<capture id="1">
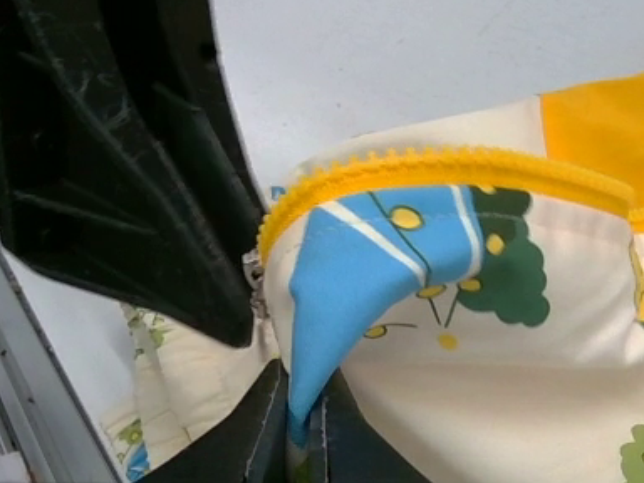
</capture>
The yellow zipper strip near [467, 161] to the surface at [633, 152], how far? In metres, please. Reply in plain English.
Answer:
Somewhere around 0.242 m.
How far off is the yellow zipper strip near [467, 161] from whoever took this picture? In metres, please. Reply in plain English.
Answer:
The depth is 0.121 m.
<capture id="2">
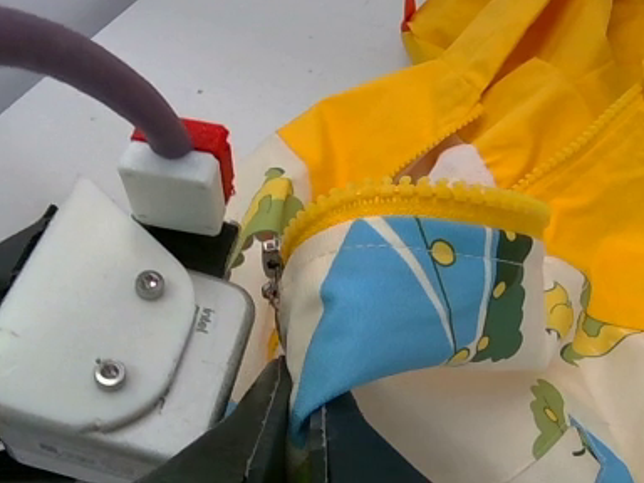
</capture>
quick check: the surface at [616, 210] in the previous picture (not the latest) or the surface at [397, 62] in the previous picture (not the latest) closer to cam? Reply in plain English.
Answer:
The surface at [616, 210] in the previous picture (not the latest) is in front.
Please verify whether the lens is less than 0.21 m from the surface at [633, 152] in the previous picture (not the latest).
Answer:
no
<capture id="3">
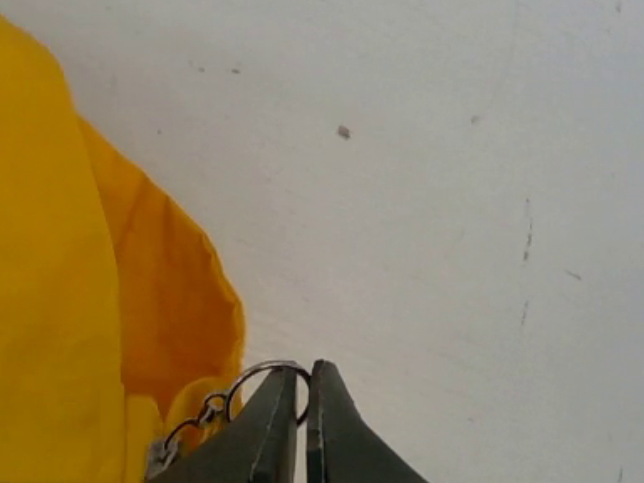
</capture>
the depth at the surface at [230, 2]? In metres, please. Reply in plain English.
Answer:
0.305 m from the camera.
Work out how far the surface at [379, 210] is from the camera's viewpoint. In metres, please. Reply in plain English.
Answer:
Somewhere near 0.312 m.
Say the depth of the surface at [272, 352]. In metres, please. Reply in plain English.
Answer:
It's about 0.280 m away.
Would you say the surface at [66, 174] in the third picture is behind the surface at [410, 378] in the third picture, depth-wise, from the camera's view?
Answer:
no
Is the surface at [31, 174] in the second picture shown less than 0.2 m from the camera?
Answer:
no
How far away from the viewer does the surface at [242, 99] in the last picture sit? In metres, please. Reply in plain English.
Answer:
Close to 0.298 m.
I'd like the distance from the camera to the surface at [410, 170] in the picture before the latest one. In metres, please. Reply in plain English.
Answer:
It's about 0.337 m away.
